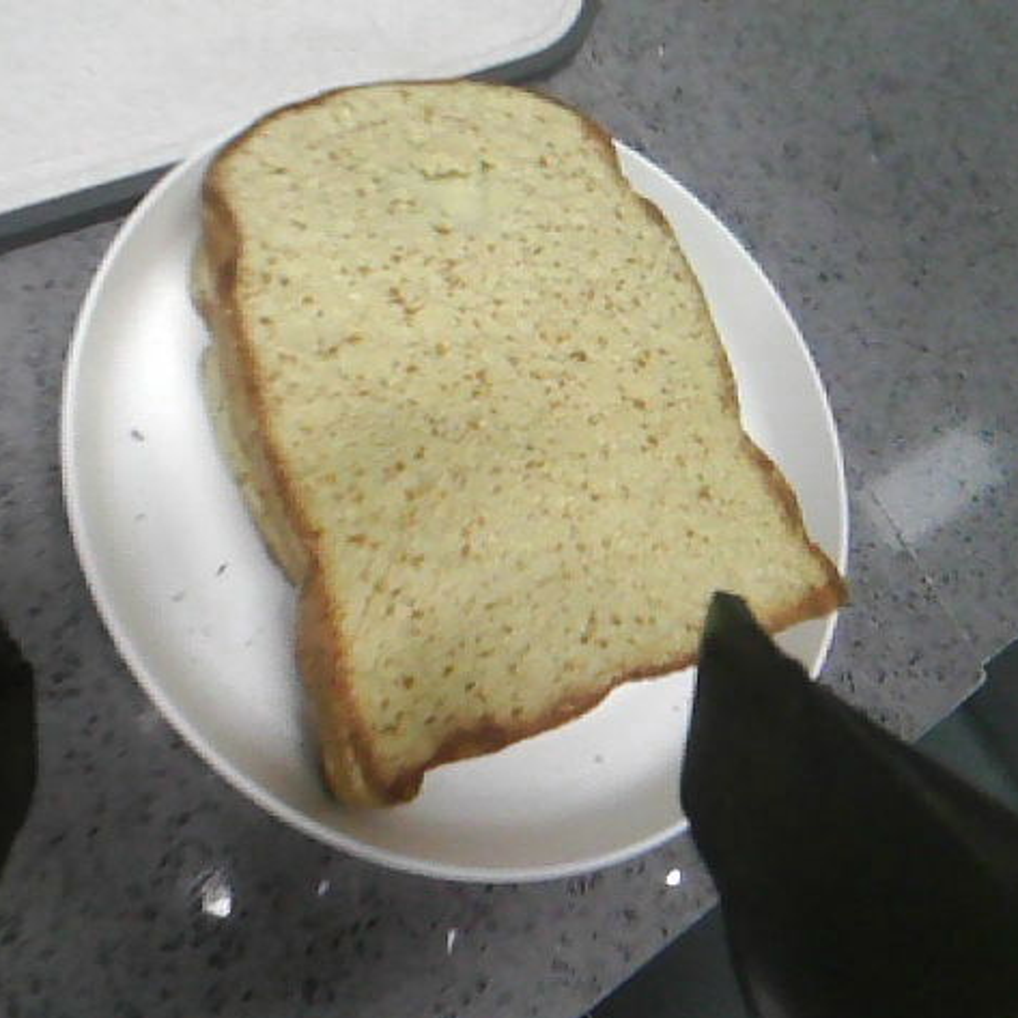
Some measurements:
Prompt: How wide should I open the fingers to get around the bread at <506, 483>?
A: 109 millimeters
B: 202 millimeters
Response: A

